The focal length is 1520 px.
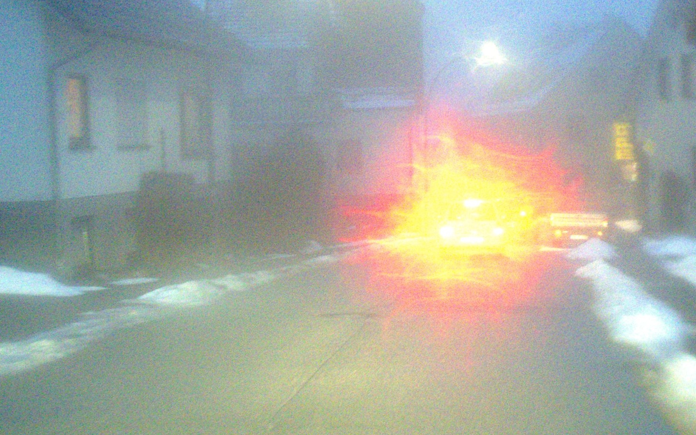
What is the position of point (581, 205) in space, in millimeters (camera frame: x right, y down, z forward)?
(6893, -357, 44851)

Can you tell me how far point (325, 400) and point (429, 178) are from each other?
44.8 m

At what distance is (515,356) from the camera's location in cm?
1475

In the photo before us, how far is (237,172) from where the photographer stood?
1420 inches

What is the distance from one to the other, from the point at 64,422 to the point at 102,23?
49.1ft

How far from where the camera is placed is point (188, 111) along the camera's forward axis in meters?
32.1

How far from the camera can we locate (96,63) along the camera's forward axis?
26.6 metres

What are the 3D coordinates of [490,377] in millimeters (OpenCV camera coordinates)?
(1204, 1346, 12849)

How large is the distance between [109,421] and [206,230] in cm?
1755

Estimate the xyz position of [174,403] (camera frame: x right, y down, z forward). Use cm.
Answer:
(-128, 137, 1129)

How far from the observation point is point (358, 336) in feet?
53.4

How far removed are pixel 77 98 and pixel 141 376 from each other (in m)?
13.3

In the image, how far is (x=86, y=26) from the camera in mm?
24396

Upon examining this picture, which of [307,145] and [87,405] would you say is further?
[307,145]

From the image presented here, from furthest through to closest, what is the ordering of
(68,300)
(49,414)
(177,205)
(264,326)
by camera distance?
(177,205) > (68,300) > (264,326) > (49,414)

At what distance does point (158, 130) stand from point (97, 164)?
3.88 m

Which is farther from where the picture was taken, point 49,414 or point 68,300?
point 68,300

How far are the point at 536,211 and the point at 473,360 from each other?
35.9 m

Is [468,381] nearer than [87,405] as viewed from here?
No

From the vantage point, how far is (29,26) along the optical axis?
2471 centimetres

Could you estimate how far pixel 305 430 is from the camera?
398 inches

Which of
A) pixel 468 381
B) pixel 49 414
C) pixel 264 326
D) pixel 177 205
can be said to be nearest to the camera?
pixel 49 414

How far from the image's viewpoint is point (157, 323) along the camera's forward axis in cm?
1817
